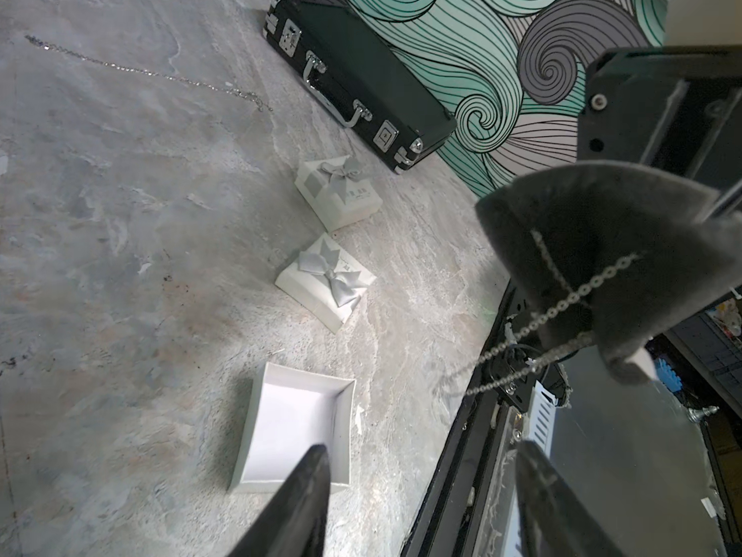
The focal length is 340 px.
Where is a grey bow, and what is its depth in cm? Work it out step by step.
Pixel: (319, 265)
Edges: (311, 252), (359, 297)
Apparent size = √((359 - 311)² + (297 - 252)²) = 66 px
Physical size ≈ 6.0 cm
Depth = focal length · physical size / apparent size = 340 · 6.0 / 66 = 30.9 cm
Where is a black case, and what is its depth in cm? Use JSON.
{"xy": [359, 80], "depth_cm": 49.8}
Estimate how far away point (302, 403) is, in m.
0.27
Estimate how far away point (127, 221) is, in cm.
26.9
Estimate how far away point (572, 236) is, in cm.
8.8
